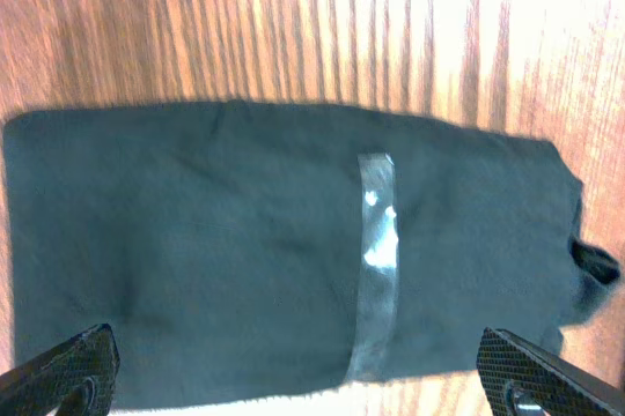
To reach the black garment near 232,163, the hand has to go left.
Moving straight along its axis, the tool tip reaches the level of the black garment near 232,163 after 2.7 inches.
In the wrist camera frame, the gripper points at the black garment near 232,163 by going up.
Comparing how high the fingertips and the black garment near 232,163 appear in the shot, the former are lower.
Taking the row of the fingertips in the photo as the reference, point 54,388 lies below it.
